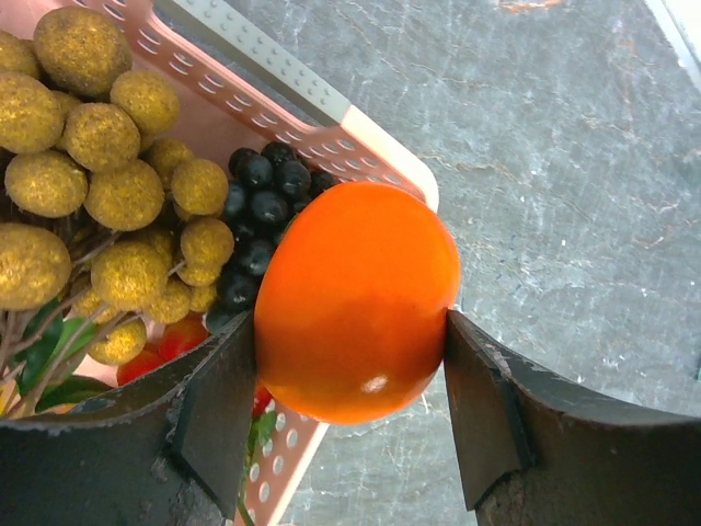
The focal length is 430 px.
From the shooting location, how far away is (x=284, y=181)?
21.4 cm

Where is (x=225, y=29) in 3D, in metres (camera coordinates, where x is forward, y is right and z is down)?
(0.148, -0.046, -0.081)

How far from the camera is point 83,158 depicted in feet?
0.433

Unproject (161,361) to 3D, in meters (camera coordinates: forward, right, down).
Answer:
(0.225, -0.104, 0.052)

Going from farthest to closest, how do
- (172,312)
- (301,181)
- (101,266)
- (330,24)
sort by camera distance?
(330,24) → (301,181) → (172,312) → (101,266)

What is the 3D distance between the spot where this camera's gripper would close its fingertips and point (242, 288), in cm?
7.4

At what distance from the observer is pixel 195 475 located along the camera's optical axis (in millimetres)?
84

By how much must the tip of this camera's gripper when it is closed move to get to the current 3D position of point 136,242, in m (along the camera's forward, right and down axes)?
(0.018, -0.084, -0.027)

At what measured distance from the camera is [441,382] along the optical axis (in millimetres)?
351

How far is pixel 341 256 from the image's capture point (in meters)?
0.124

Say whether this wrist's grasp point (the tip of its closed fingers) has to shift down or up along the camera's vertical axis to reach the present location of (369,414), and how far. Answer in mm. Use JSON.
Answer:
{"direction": "down", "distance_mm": 26}

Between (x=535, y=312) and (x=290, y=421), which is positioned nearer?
(x=290, y=421)

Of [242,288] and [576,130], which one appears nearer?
[242,288]

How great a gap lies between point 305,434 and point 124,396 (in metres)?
0.139

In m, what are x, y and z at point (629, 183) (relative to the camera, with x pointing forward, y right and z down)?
(0.422, 0.271, -0.078)

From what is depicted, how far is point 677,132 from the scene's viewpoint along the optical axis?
17.47 inches

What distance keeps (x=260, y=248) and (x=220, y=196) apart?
4.1 cm

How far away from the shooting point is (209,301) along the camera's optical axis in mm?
208

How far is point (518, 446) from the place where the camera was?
0.251 feet

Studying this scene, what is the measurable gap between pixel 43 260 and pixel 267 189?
0.341 feet

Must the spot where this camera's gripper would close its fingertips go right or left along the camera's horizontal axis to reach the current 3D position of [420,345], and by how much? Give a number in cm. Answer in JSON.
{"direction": "right", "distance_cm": 2.1}

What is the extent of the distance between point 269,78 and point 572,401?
0.148 metres

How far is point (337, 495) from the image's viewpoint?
323 millimetres

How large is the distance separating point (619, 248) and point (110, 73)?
0.461m

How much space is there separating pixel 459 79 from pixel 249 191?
0.181 m

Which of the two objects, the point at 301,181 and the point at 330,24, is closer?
the point at 301,181

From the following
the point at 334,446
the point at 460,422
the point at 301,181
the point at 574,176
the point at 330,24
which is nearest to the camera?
the point at 460,422
